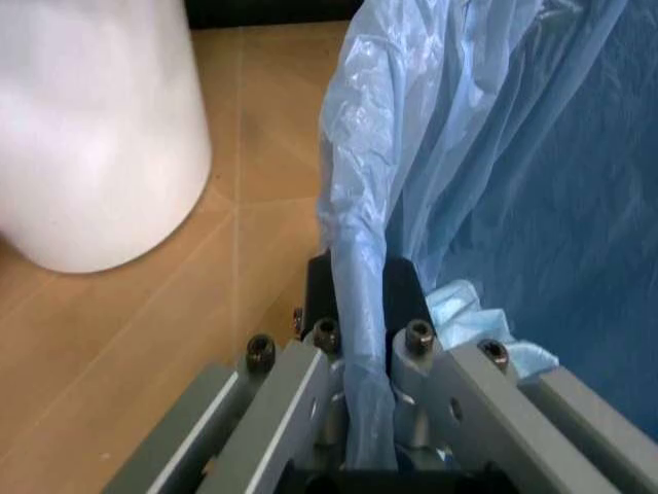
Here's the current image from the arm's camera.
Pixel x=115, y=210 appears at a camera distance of 0.440 m.
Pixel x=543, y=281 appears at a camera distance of 0.229 m.
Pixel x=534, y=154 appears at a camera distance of 0.198 m.
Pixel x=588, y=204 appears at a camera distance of 0.199 m.
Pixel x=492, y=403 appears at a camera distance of 0.067 m.
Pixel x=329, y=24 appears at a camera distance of 0.826 m.
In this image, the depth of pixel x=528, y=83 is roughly 0.176 m.
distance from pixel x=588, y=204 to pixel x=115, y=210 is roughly 0.500 m
